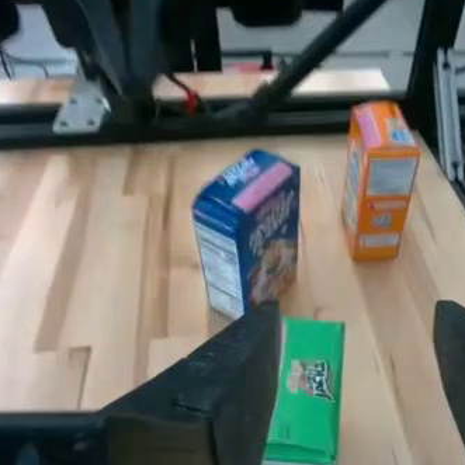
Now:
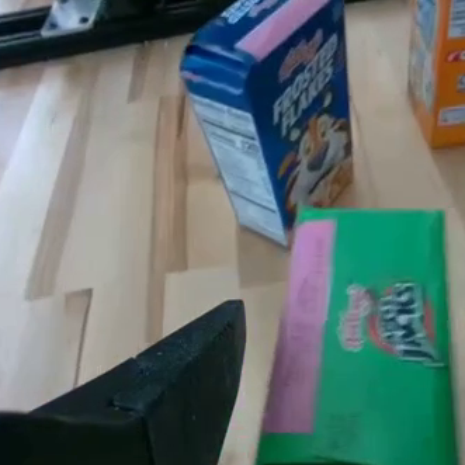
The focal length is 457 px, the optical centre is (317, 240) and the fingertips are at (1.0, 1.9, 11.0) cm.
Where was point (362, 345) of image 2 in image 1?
[297, 390]
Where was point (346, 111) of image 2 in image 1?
[295, 234]
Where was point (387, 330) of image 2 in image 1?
[309, 383]
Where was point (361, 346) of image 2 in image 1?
[296, 390]
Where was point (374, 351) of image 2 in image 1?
[302, 393]
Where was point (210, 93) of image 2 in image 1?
[209, 224]
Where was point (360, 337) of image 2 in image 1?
[296, 386]
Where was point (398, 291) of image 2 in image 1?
[316, 364]
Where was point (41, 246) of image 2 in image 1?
[47, 310]
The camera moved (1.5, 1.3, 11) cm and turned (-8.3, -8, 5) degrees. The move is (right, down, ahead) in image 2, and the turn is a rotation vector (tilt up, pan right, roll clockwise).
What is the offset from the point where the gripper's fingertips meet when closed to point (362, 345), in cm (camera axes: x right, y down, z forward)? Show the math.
Match in image 1: (297, 390)
Lens distortion: small
Corrected for the turn = (297, 390) rotated by (8.3, 8, -5) degrees = (371, 318)
Disparity in y = 318 - 345 = -27 px
Pixels from centre = 318 - 240 = 78 px
Depth = (focal length * move down - pixels from centre * move ahead) / disparity = (457 * 1.3 - 78 * 11) / (-27) = (594.1 - 858) / (-27) = -263.9 / (-27) = 9.8 cm
Right of the camera = (x - centre x) * depth / focal length = (362 - 317) * 9.8 / 457 = 1.0 cm
Down from the camera = (y - centre y) * depth / focal length = (345 - 240) * 9.8 / 457 = 2.3 cm
From the fingertips = (right, down, depth) - fingertips = (1.0, 2.3, 9.8) - (1.0, 1.9, 11.0) = (0.0, 0.4, -1.2) cm
Between the fingers? yes
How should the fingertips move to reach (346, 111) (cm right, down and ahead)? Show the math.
Match in image 1: (295, 234)
Lens distortion: small
Corrected for the turn = (295, 234) rotated by (8.3, 8, -5) degrees = (356, 166)
Disparity in y = 166 - 111 = 55 px
Pixels from centre = 166 - 240 = -74 px
Depth = (focal length * move down - pixels from centre * move ahead) / disparity = (457 * 1.3 - (-74) * 11) / 55 = (594.1 - (-814)) / 55 = 1408.1 / 55 = 25.6 cm
Right of the camera = (x - centre x) * depth / focal length = (346 - 317) * 25.6 / 457 = 1.6 cm
Down from the camera = (y - centre y) * depth / focal length = (111 - 240) * 25.6 / 457 = -7.2 cm
From the fingertips = (right, down, depth) - fingertips = (1.6, -7.2, 25.6) - (1.0, 1.9, 11.0) = (0.6, -9.1, 14.6) cm
Between the fingers? no
